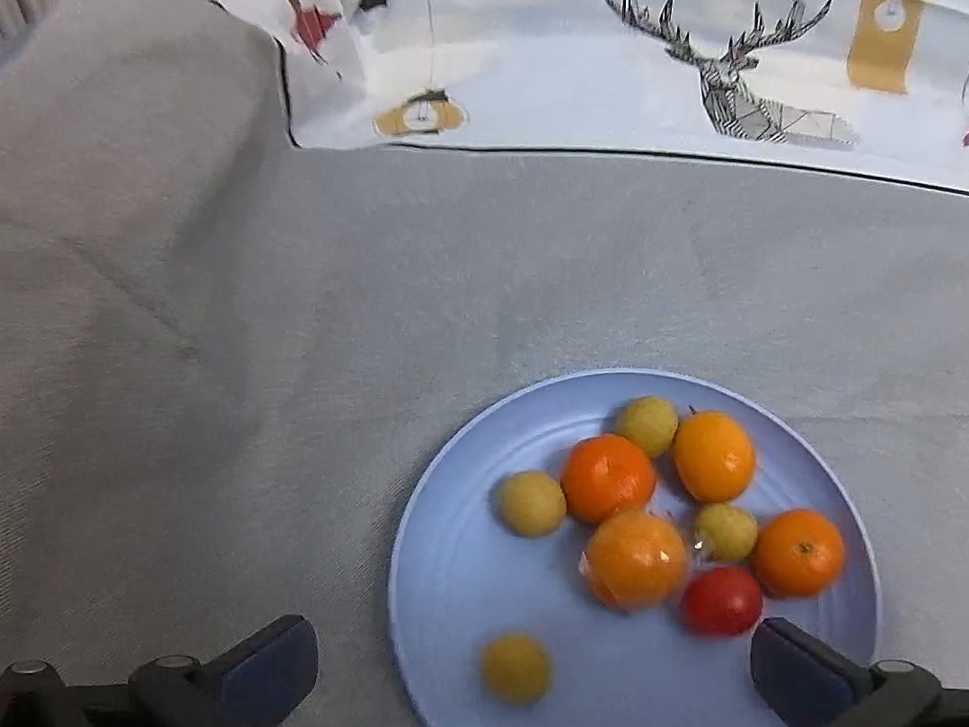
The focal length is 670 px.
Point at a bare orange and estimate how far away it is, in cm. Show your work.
Location: (606, 477)
Endpoints: (564, 492), (649, 459)
Size in pixels = sqrt((649 - 564)^2 + (492 - 459)^2) = 91 px
Physical size ≈ 3.7 cm
Distance = focal length * physical size / size in pixels = 670 * 3.7 / 91 = 27.2 cm
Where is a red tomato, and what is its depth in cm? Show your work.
Location: (722, 599)
Endpoints: (720, 566), (720, 637)
Size in pixels = 637 - 566 = 71 px
Physical size ≈ 2.7 cm
Distance = focal length * physical size / size in pixels = 670 * 2.7 / 71 = 25.5 cm
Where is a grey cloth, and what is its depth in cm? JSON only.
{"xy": [199, 366], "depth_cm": 25.4}
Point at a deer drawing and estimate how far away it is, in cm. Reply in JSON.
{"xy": [738, 57], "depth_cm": 45.7}
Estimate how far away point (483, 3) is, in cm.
42.9
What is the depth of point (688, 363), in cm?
32.4
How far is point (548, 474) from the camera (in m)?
0.272
